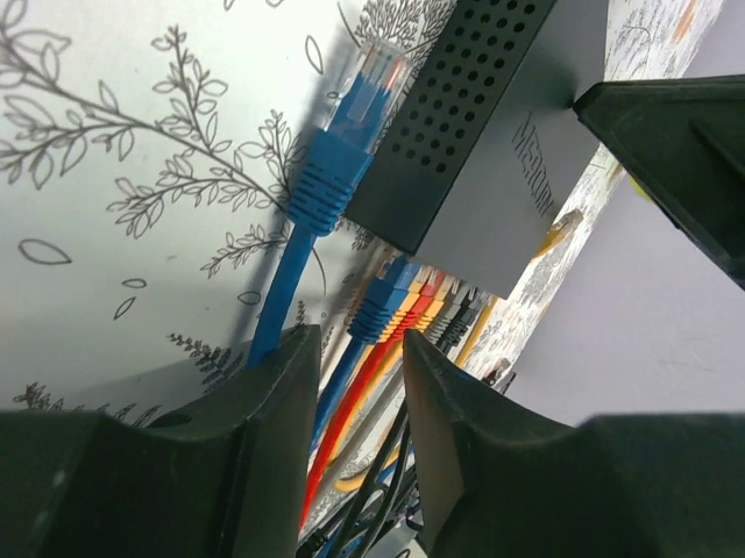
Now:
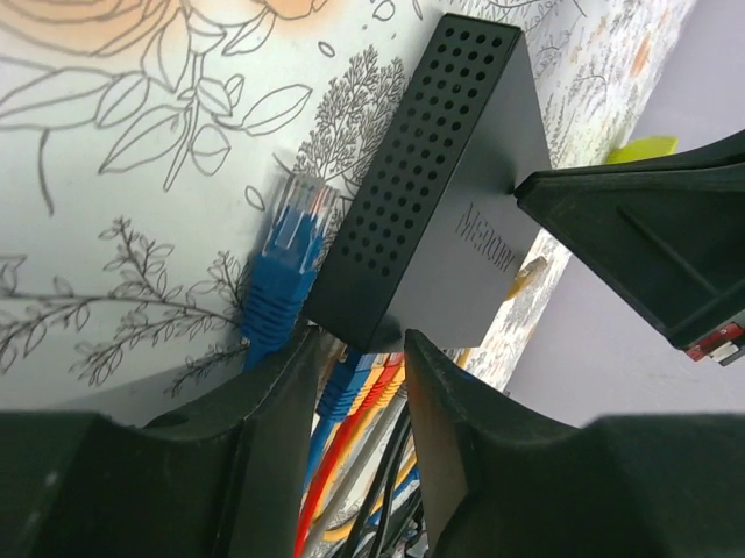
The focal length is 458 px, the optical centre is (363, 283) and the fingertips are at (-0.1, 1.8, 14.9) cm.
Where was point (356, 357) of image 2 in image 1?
[397, 271]
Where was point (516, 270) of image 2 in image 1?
[550, 222]
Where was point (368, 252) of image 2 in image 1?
[422, 149]
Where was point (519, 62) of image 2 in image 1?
out of view
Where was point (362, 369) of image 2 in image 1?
[401, 287]
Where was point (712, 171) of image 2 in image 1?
out of view
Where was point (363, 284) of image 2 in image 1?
[413, 185]
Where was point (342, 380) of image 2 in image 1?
[380, 296]
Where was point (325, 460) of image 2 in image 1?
[347, 397]
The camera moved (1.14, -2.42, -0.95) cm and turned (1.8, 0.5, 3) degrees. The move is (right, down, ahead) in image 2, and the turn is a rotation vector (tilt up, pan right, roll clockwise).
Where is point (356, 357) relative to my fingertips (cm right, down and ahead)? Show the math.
In image 1: (397, 271)
Lens distortion: small
Corrected for the turn = (397, 271) rotated by (-1.8, -0.5, -3) degrees = (393, 284)
Shift in y = 284 - 357 = -73 px
Pixels from centre = 284 - 283 = 1 px
Depth = (focal length · move down - pixels from centre · move ahead) / shift = (458 · (-2.42) - 1 · (-0.95)) / (-73) = (-1108.36 - (-0.95)) / (-73) = -1107.41 / (-73) = 15.2 cm
Right of the camera = (x - centre x) · depth / focal length = (356 - 363) · 15.2 / 458 = -0.2 cm
Down from the camera = (y - centre y) · depth / focal length = (357 - 283) · 15.2 / 458 = 2.5 cm
Offset = (right, down, depth) - fingertips = (-0.2, 2.5, 15.2) - (-0.1, 1.8, 14.9) = (-0.1, 0.7, 0.3) cm
Between the fingers? yes
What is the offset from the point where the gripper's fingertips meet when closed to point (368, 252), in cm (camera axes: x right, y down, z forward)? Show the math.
In image 1: (422, 149)
Lens distortion: small
Corrected for the turn = (422, 149) rotated by (-1.8, -0.5, -3) degrees = (411, 162)
Shift in y = 162 - 252 = -90 px
Pixels from centre = 162 - 283 = -121 px
Depth = (focal length · move down - pixels from centre · move ahead) / shift = (458 · (-2.42) - (-121) · (-0.95)) / (-90) = (-1108.36 - 114.95) / (-90) = -1223.31 / (-90) = 13.6 cm
Right of the camera = (x - centre x) · depth / focal length = (368 - 363) · 13.6 / 458 = 0.1 cm
Down from the camera = (y - centre y) · depth / focal length = (252 - 283) · 13.6 / 458 = -0.9 cm
Offset = (right, down, depth) - fingertips = (0.1, -0.9, 13.6) - (-0.1, 1.8, 14.9) = (0.2, -2.7, -1.3) cm
Between the fingers? no
